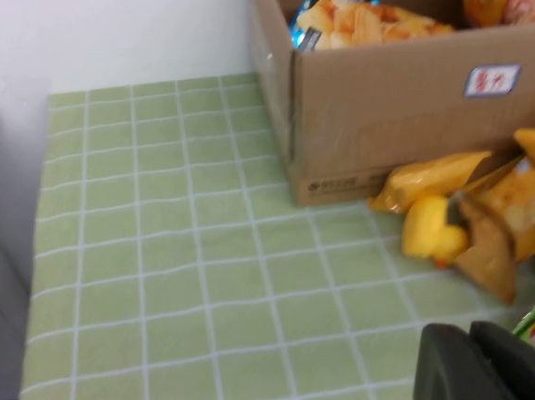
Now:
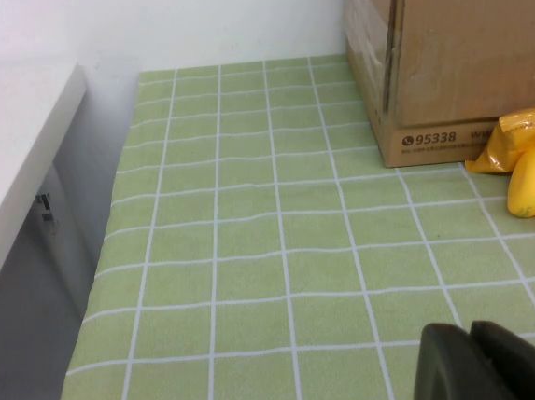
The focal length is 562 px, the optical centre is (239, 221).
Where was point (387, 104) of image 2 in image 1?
[295, 155]
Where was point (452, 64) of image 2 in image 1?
[350, 126]
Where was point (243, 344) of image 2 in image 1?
out of view
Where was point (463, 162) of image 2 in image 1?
[365, 199]
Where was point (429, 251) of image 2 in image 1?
[336, 297]
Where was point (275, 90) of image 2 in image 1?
[189, 117]
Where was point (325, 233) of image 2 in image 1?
[244, 283]
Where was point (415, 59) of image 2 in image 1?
[317, 123]
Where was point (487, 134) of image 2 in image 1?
[384, 177]
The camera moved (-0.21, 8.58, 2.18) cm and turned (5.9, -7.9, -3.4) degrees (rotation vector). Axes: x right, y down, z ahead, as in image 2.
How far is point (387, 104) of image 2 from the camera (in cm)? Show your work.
In image 1: (295, 155)
Lens distortion: small
With the camera's turn undone = (295, 155) rotated by (-5.9, 7.9, 3.4) degrees = (376, 218)
Shift in y = 218 − 104 = 114 px
Pixels from centre = 218 − 221 = -3 px
Depth = (focal length × move down − pixels from centre × move ahead) ÷ shift = (562 × 8.58 − (-3) × 2.18) ÷ 114 = (4821.96 − (-6.54)) ÷ 114 = 4828.5 ÷ 114 = 42.4 cm
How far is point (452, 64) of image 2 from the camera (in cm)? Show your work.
In image 1: (350, 126)
Lens distortion: small
With the camera's turn undone = (350, 126) rotated by (-5.9, 7.9, 3.4) degrees = (435, 192)
Shift in y = 192 − 64 = 128 px
Pixels from centre = 192 − 221 = -29 px
Depth = (focal length × move down − pixels from centre × move ahead) ÷ shift = (562 × 8.58 − (-29) × 2.18) ÷ 128 = (4821.96 − (-63.22)) ÷ 128 = 4885.18 ÷ 128 = 38.2 cm
